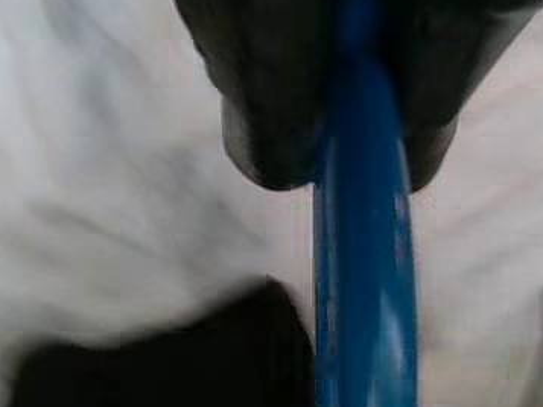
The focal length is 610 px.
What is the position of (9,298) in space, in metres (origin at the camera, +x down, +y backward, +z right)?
(0.131, -0.855, -0.359)

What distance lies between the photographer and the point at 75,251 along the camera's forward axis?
831mm

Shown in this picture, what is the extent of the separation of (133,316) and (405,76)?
865 millimetres

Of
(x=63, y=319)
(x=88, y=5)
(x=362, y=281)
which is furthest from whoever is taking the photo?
(x=63, y=319)

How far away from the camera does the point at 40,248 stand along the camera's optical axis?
0.823 m

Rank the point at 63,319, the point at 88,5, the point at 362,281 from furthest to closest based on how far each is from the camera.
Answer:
the point at 63,319 → the point at 88,5 → the point at 362,281

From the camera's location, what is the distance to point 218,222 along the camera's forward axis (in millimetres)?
832

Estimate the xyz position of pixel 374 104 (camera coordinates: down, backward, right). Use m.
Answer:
(-0.011, -0.064, 0.011)

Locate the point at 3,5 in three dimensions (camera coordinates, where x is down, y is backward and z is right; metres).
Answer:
(-0.211, -0.669, -0.284)

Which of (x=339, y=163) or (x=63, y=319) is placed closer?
(x=339, y=163)

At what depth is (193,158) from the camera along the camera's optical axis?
782mm

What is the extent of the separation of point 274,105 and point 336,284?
23 mm

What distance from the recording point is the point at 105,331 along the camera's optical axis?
89.4 cm

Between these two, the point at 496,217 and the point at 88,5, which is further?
the point at 496,217

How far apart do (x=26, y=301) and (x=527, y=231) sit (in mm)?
736

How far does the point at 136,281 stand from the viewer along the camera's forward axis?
862 millimetres

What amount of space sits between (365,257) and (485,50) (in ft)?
0.089

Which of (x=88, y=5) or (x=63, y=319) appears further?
(x=63, y=319)

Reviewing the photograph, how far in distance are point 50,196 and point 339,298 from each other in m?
0.779

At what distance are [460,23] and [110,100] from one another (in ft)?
2.319

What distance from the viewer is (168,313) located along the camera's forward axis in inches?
35.09

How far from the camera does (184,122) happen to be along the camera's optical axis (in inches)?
29.75

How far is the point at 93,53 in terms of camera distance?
702 mm
